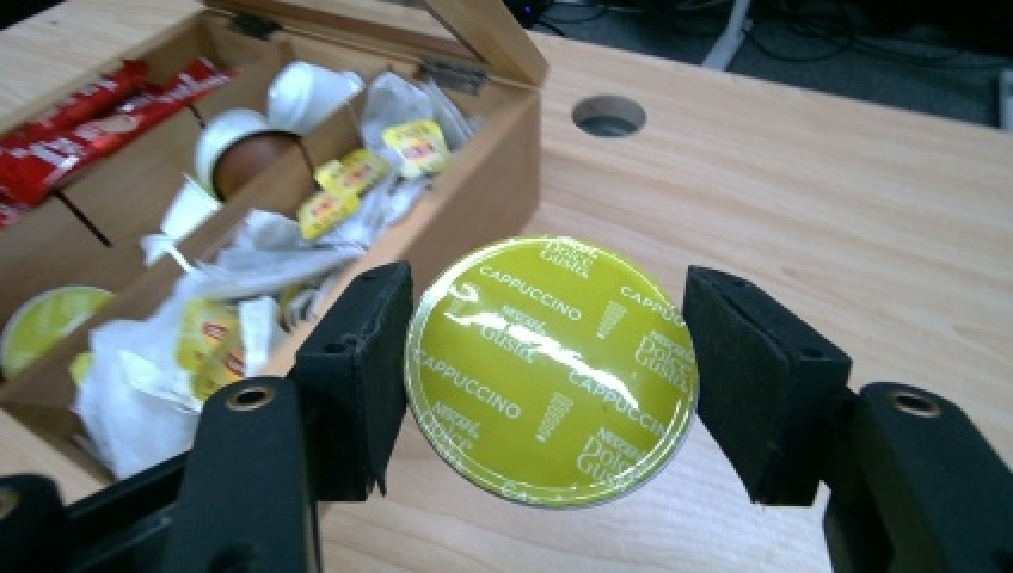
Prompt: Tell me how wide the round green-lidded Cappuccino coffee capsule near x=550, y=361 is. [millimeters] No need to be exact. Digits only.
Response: 45

